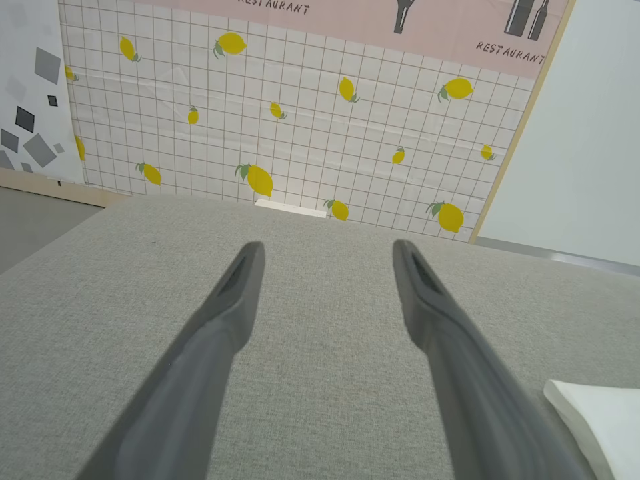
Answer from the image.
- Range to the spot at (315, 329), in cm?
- 27.8cm.
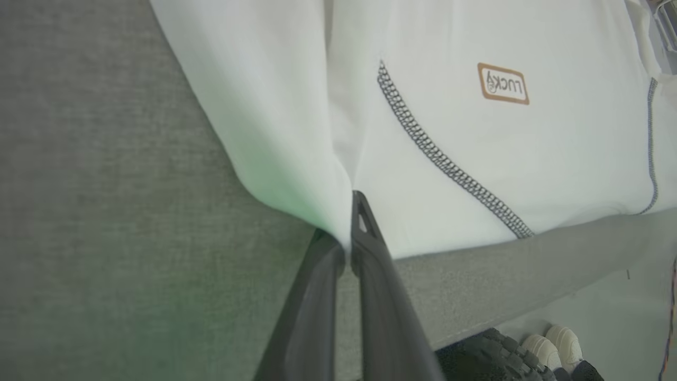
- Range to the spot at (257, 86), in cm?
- 9.3cm.
